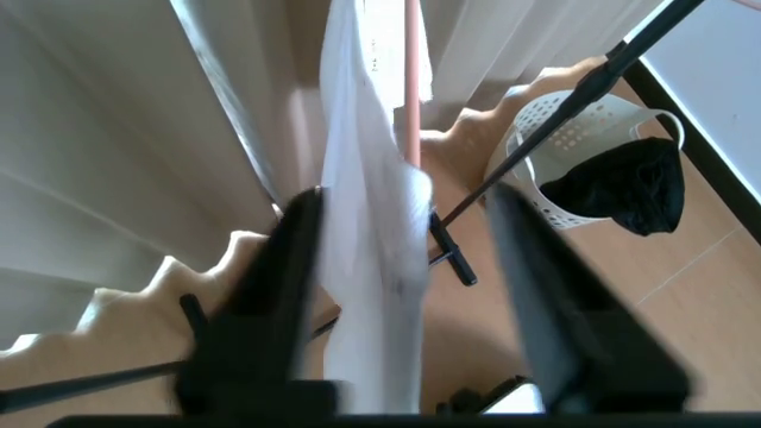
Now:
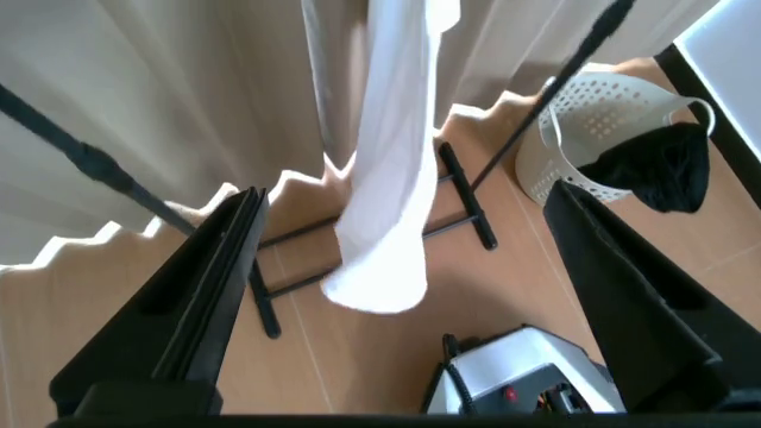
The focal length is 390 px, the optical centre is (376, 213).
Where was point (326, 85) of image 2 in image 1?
[265, 154]
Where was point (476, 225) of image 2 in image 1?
[451, 262]
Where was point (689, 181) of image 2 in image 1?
[666, 199]
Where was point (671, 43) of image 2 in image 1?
[621, 40]
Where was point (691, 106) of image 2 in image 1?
[659, 118]
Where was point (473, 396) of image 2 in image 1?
out of view
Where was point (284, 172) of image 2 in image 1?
[234, 233]
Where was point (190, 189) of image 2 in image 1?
[123, 275]
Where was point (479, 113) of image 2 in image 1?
[439, 135]
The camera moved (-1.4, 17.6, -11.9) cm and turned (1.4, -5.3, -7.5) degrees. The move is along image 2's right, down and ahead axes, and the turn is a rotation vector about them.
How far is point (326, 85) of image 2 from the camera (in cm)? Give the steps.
In image 1: (265, 154)
Lens distortion: small
With the camera's turn undone = (265, 154) rotated by (-1.4, 5.3, 7.5) degrees = (311, 154)
Shift in y = 154 - 85 = 69 px
Pixels from centre = 154 - 213 = -59 px
Depth = (focal length * move down - pixels from centre * move ahead) / shift = (390 * 17.6 - (-59) * (-11.9)) / 69 = (6864 - 702.1) / 69 = 6161.9 / 69 = 89.3 cm
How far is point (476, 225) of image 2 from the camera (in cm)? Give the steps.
In image 1: (451, 262)
Lens distortion: small
With the camera's turn undone = (451, 262) rotated by (-1.4, 5.3, 7.5) degrees = (482, 285)
Shift in y = 285 - 225 = 60 px
Pixels from centre = 285 - 213 = 72 px
Depth = (focal length * move down - pixels from centre * move ahead) / shift = (390 * 17.6 - 72 * (-11.9)) / 60 = (6864 - (-856.8)) / 60 = 7720.8 / 60 = 128.7 cm
